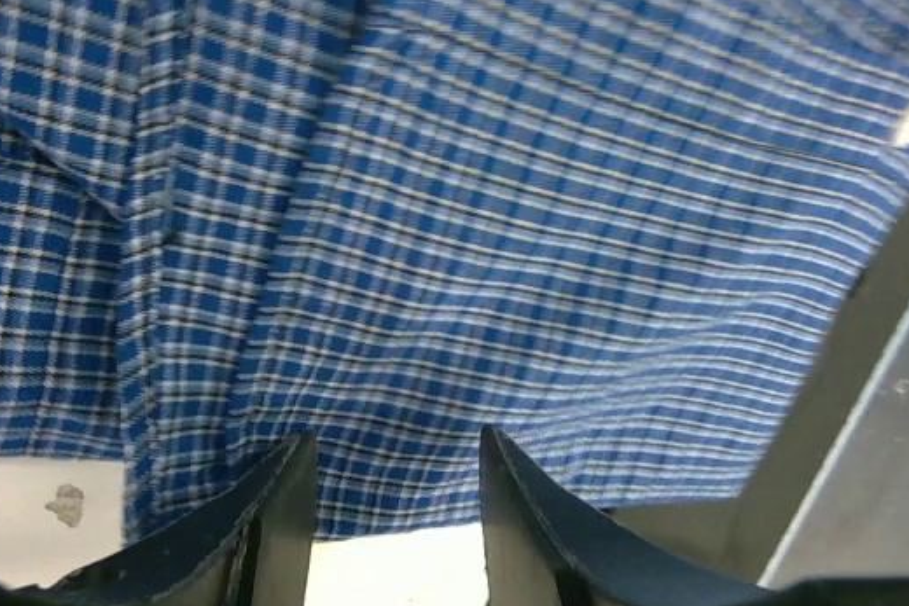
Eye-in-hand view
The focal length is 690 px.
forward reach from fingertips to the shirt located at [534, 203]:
3.8 cm
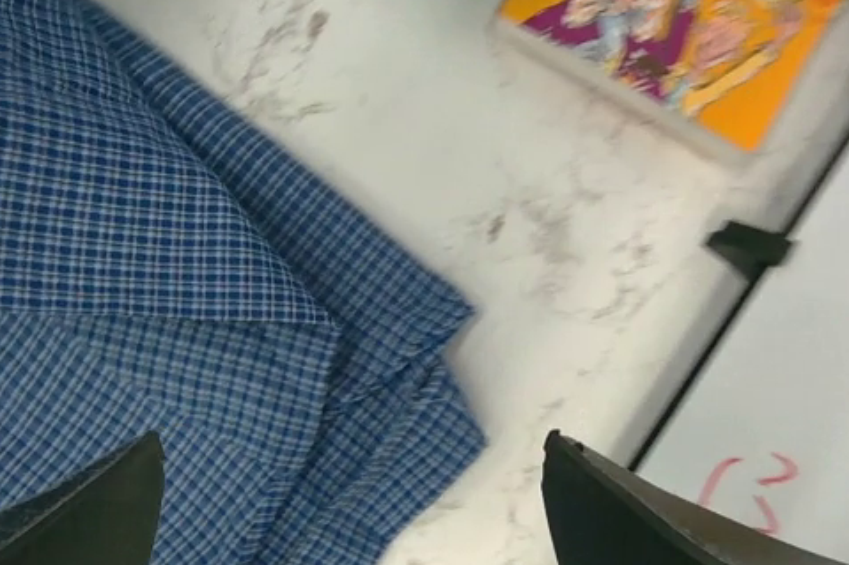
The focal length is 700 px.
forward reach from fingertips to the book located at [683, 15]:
22.9 cm
